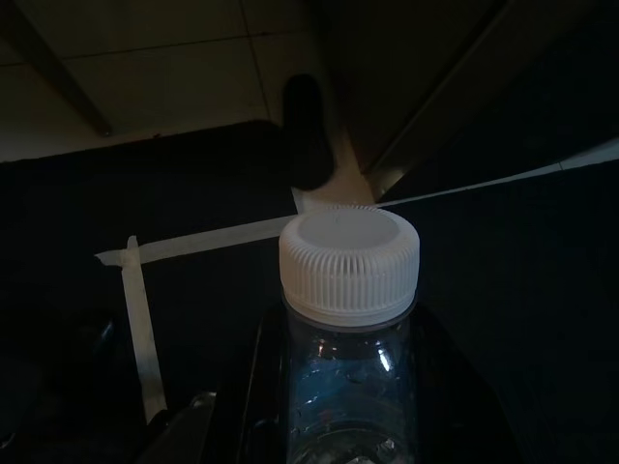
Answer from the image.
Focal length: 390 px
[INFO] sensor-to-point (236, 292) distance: 56.2 cm.
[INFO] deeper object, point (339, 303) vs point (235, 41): Point (235, 41).
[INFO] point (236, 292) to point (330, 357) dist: 50.2 cm.
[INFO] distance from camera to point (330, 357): 7.7 cm.
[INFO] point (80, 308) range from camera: 53.3 cm.
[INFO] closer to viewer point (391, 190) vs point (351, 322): Point (351, 322).
